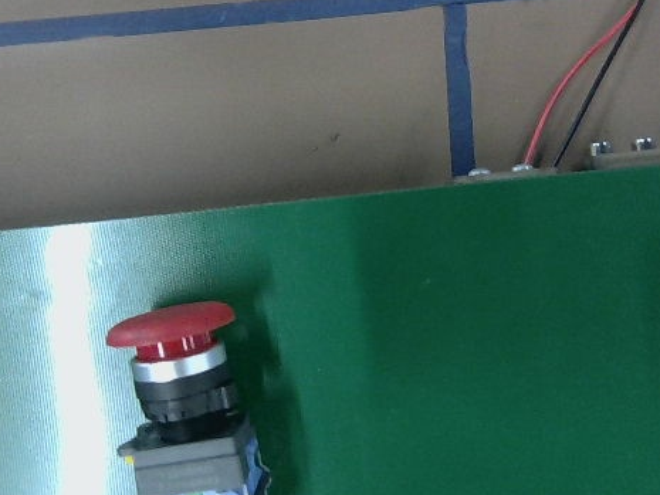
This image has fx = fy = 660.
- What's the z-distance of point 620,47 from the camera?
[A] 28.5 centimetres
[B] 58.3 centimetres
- A
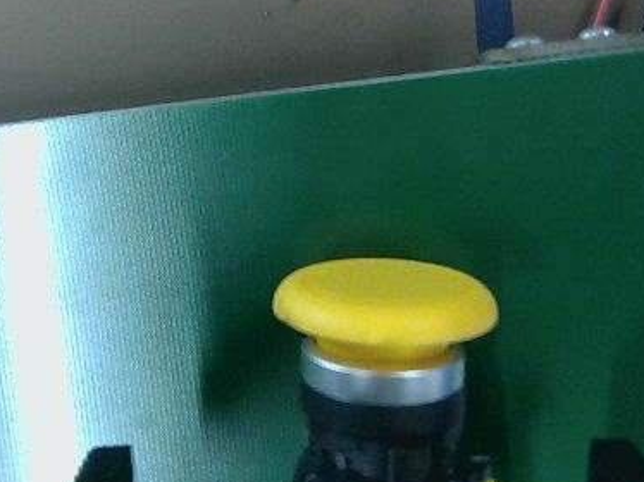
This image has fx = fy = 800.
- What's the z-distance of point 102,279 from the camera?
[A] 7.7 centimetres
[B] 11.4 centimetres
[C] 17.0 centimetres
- C
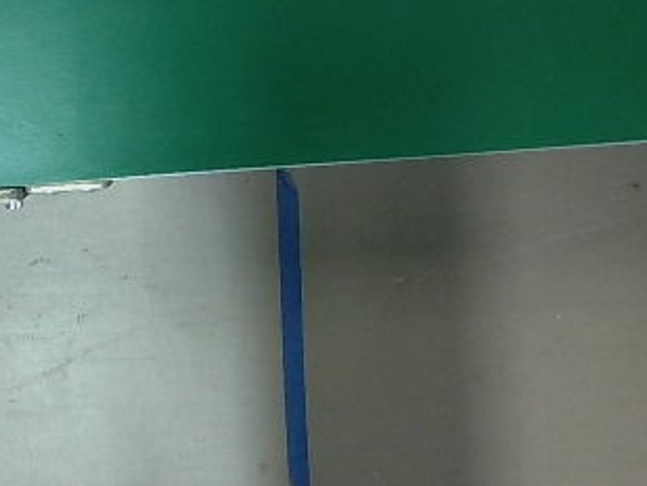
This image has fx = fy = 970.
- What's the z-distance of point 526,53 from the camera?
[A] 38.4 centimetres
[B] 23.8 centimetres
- A
